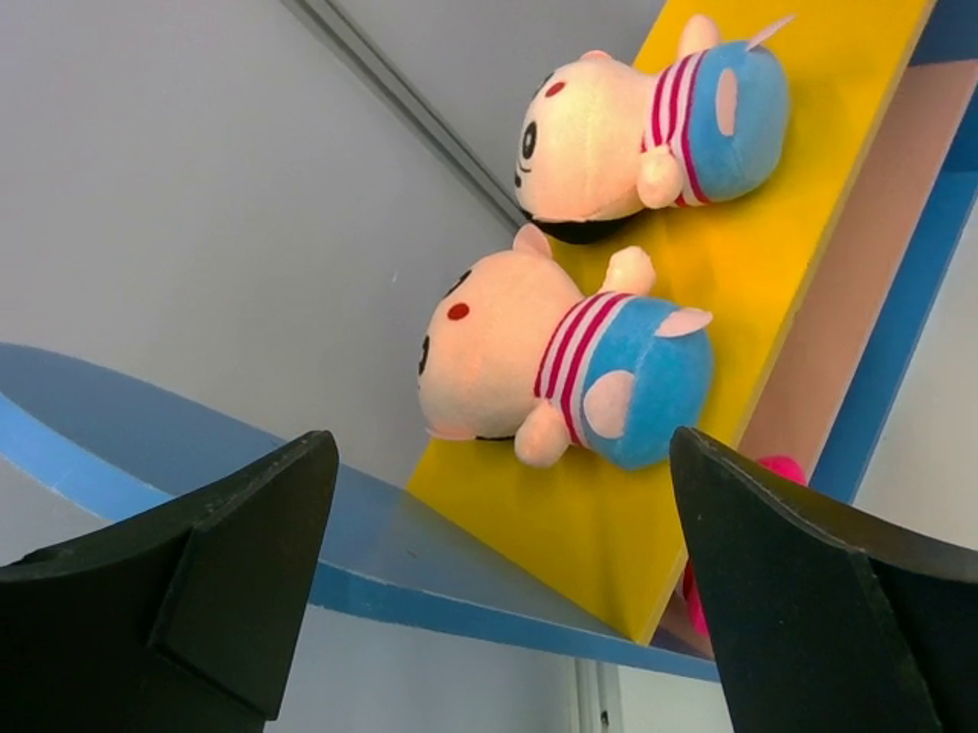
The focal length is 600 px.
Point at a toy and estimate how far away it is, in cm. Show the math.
Pixel: (547, 367)
Opposite edges: (432, 323), (709, 384)
Apparent span = √((709 − 432)² + (384 − 323)²) = 284 px
True span ≈ 14.6 cm
Distance = focal length × true span / apparent span = 600 × 14.6 / 284 = 30.8 cm
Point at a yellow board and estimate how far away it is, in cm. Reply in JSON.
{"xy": [592, 527], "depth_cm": 32.7}
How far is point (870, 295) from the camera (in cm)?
42.4
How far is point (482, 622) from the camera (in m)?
0.205
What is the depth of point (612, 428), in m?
0.269
